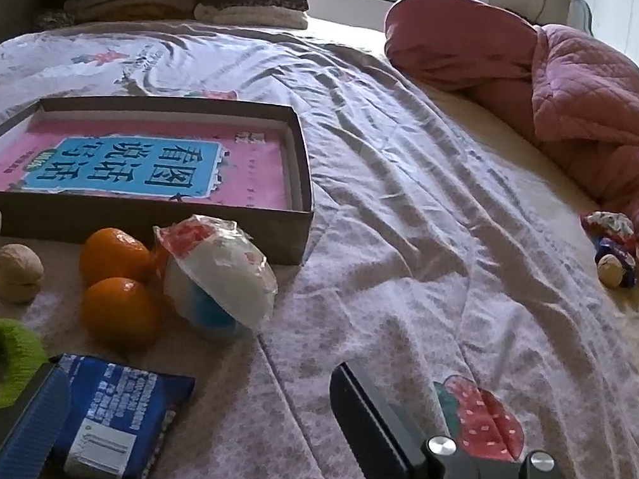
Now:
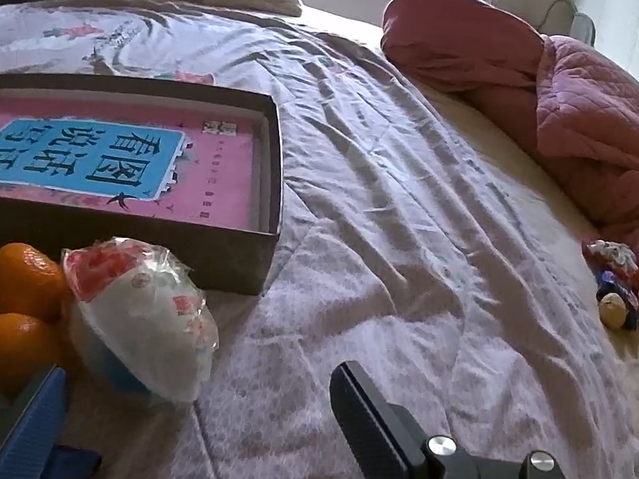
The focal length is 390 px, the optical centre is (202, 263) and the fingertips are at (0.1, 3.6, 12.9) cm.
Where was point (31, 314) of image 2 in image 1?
[129, 277]
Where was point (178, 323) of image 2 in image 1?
[250, 270]
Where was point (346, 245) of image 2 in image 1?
[366, 225]
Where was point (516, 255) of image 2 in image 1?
[514, 226]
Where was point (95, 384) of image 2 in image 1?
[186, 325]
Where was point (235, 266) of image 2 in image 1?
[279, 241]
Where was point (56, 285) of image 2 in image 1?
[144, 257]
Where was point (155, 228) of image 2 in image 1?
[217, 213]
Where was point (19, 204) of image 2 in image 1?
[97, 203]
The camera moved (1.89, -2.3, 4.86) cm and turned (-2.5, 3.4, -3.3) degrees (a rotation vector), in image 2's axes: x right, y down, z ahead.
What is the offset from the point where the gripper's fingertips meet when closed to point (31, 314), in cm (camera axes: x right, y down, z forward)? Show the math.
In image 1: (129, 277)
Lens distortion: too large to triangulate
Estimated depth ≈ 14.9 cm
Right of the camera ≈ -7.1 cm
Down from the camera ≈ 2.1 cm
Offset = (right, down, depth) - fingertips = (-7.1, 2.1, 14.9) - (0.1, 3.6, 12.9) = (-7.2, -1.5, 2.0) cm
Between the fingers? no
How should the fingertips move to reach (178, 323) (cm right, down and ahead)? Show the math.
In image 1: (250, 270)
Lens distortion: small
Corrected for the turn = (250, 270) rotated by (2.5, -3.4, 3.3) degrees = (227, 255)
Parallax in y = 255 - 323 = -68 px
Pixels from centre = 255 - 263 = -8 px
Depth = (focal length × move down - pixels from centre × move ahead) / parallax = (390 × (-2.3) - (-8) × 4.86) / (-68) = (-897 - (-38.88)) / (-68) = -858.12 / (-68) = 12.6 cm
Right of the camera = (x - centre x) × depth / focal length = (178 - 202) × 12.6 / 390 = -0.8 cm
Down from the camera = (y - centre y) × depth / focal length = (323 - 263) × 12.6 / 390 = 1.9 cm
Offset = (right, down, depth) - fingertips = (-0.8, 1.9, 12.6) - (0.1, 3.6, 12.9) = (-0.9, -1.7, -0.3) cm
Between the fingers? maybe
